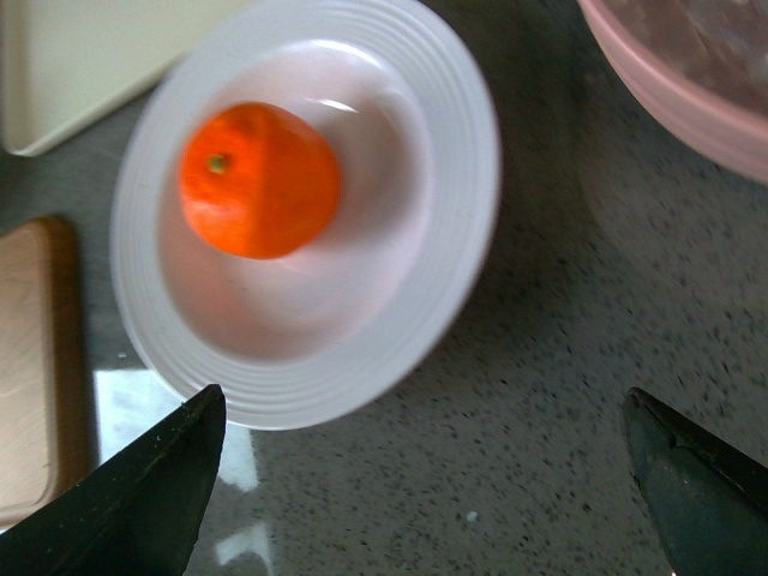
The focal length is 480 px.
The plate seen at 305,335 is located 14.2 centimeters from the end effector's fingertips.
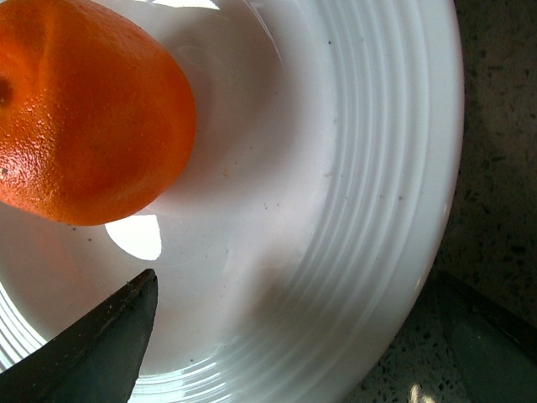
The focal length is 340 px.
The orange seen at 97,112 is located 7.2 centimeters from the end effector's fingertips.
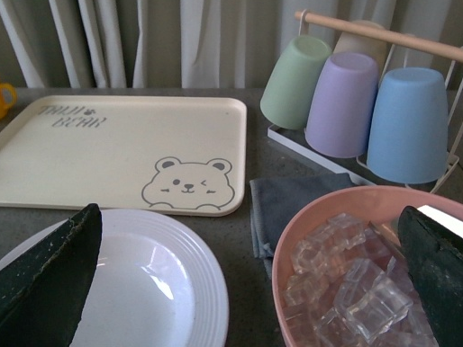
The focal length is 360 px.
The plate seen at 158,293 is located 26.3 centimeters from the end effector's fingertips.
